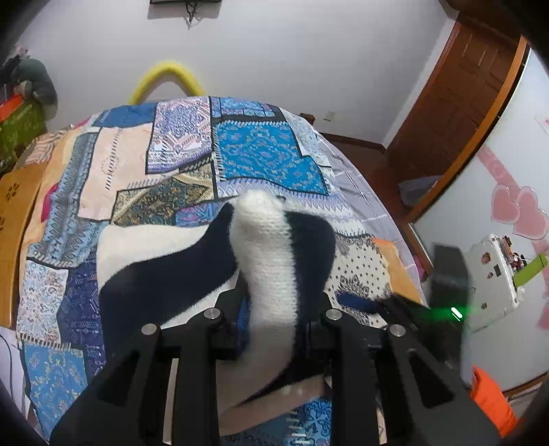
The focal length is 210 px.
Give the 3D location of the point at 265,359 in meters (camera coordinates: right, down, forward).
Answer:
(-0.005, 0.064, 0.082)

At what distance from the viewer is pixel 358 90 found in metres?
1.426

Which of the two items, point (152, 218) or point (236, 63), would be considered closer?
point (152, 218)

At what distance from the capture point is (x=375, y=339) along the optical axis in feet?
0.204

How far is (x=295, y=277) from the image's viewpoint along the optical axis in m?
0.089

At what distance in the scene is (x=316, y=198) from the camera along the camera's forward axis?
1.510 feet

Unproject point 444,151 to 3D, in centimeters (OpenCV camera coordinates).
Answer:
(148.9, -61.2, 132.5)

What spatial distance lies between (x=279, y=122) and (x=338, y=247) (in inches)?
15.82

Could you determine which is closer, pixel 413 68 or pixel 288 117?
pixel 288 117

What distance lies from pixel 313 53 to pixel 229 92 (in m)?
0.654

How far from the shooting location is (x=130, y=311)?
0.136 metres

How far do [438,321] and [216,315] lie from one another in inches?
4.84

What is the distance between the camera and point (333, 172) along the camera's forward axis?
573 mm

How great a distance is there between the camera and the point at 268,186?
390 mm

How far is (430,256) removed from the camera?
3.593 feet

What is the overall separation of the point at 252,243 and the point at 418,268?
4.535ft

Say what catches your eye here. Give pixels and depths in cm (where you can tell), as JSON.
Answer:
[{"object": "wooden door", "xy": [456, 103]}, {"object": "yellow arch", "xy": [168, 69], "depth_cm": 89.6}, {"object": "patchwork bedspread", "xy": [267, 151], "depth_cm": 52.3}, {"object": "white box", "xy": [494, 274]}, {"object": "fluffy knit garment", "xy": [154, 274]}]
